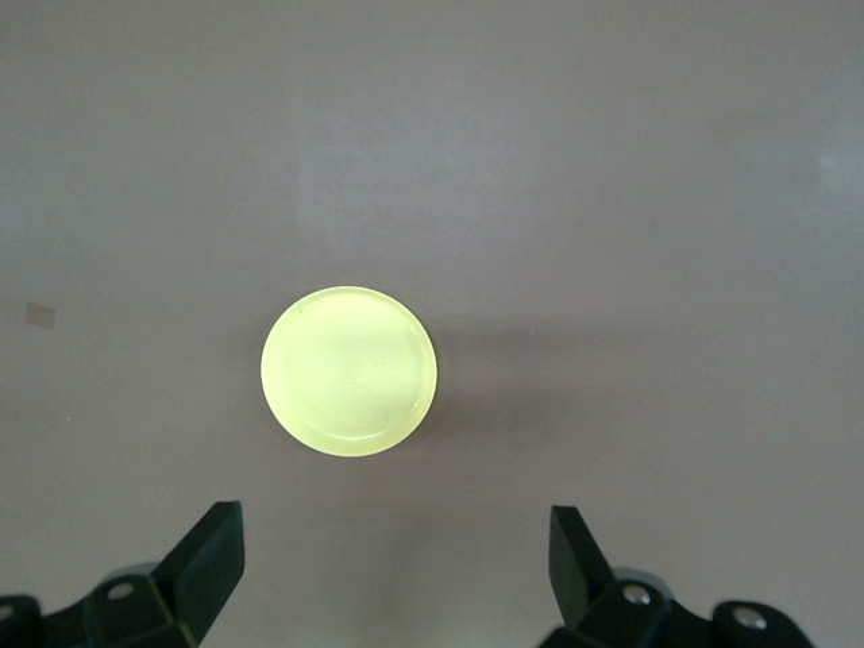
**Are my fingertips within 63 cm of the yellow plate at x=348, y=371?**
yes

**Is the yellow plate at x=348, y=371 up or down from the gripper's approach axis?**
down

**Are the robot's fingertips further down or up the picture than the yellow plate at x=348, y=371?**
down

